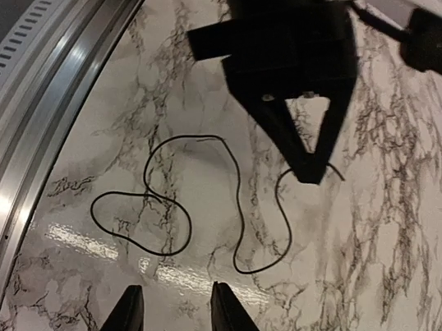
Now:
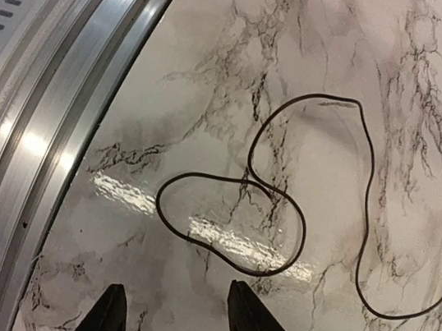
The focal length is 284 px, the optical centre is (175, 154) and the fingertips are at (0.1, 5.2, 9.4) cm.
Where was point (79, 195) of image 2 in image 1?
[43, 212]
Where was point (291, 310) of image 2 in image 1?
[192, 280]
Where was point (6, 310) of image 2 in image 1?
out of view
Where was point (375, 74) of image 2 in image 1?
[243, 115]
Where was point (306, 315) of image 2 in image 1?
[203, 284]
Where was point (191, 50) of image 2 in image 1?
[108, 114]
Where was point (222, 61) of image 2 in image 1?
[128, 120]
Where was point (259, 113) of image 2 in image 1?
[153, 152]
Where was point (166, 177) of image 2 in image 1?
[96, 196]
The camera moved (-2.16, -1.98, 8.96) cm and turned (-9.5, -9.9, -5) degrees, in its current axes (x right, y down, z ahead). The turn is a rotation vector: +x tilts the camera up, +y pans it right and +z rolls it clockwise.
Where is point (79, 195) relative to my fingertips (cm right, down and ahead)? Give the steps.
Match in image 1: (43, 212)
Lens distortion: too large to triangulate
Estimated depth ≈ 14.4 cm
Right of the camera ≈ -5.1 cm
Down from the camera ≈ 2.2 cm
Offset = (right, down, depth) - fingertips = (-5.1, 2.2, 14.4) - (0.1, 5.2, 9.4) = (-5.2, -3.0, 5.0) cm
Would the fingertips close on that exact spot? no
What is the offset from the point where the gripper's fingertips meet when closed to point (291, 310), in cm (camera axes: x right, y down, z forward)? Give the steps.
Match in image 1: (192, 280)
Lens distortion: too large to triangulate
Estimated depth ≈ 13.6 cm
Right of the camera ≈ 6.6 cm
Down from the camera ≈ 8.9 cm
Offset = (right, down, depth) - fingertips = (6.6, 8.9, 13.6) - (0.1, 5.2, 9.4) = (6.5, 3.7, 4.2) cm
Would the fingertips close on that exact spot? no
